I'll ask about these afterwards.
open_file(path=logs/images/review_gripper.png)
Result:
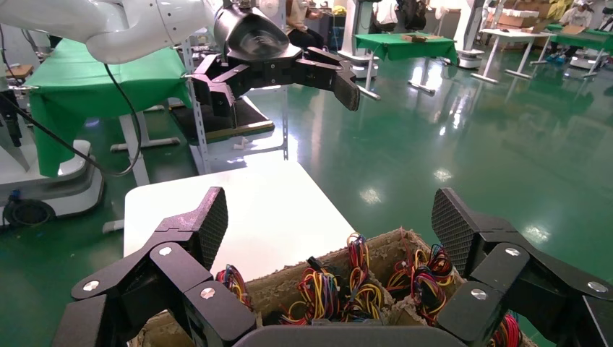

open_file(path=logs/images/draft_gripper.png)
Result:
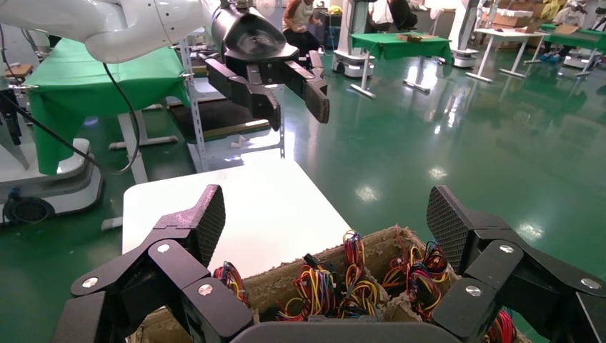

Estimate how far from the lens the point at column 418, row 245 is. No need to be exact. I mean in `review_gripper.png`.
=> 455 millimeters
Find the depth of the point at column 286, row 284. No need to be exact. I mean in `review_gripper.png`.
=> 411 millimeters
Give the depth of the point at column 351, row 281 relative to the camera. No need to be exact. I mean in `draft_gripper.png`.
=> 394 millimeters
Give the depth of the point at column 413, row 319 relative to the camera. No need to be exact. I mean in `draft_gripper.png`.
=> 384 millimeters
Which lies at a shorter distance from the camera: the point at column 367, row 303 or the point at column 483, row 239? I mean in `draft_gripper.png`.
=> the point at column 483, row 239
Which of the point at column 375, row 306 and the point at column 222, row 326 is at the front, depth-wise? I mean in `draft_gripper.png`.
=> the point at column 222, row 326
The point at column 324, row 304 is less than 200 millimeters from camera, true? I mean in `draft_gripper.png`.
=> no
